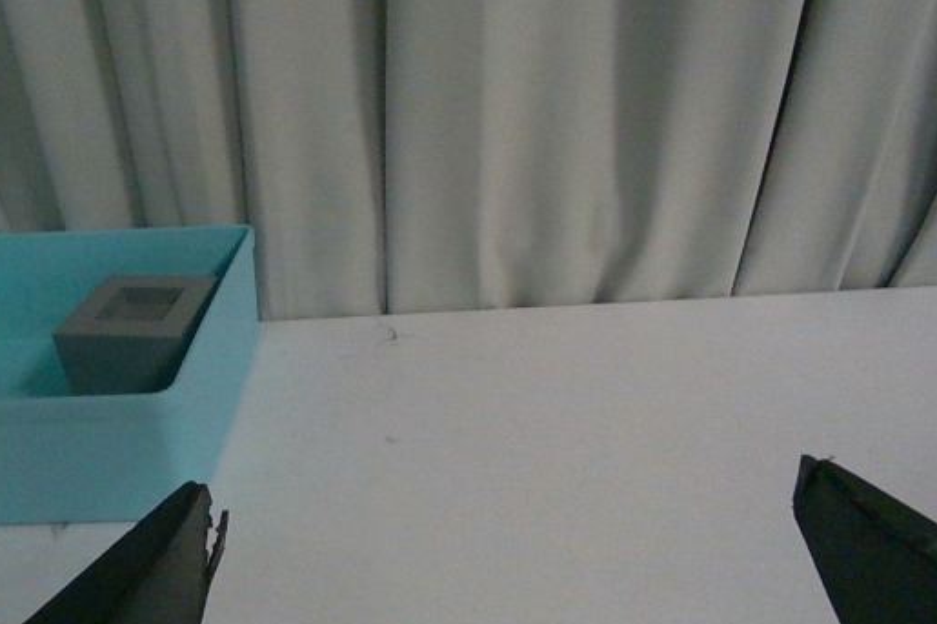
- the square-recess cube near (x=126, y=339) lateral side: Left.
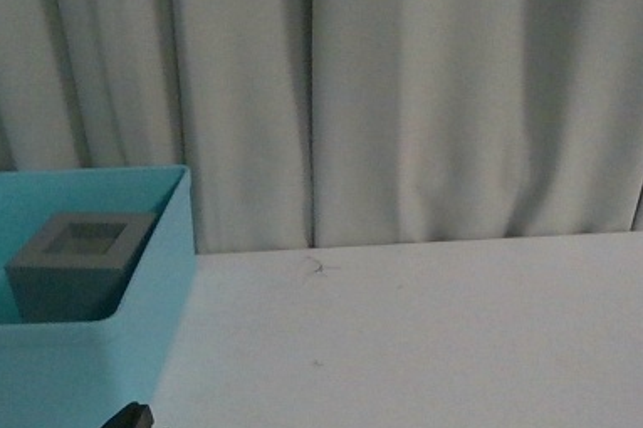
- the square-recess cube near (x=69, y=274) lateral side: Left.
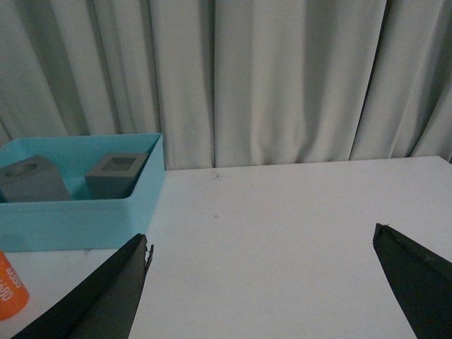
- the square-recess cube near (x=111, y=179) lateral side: Left.
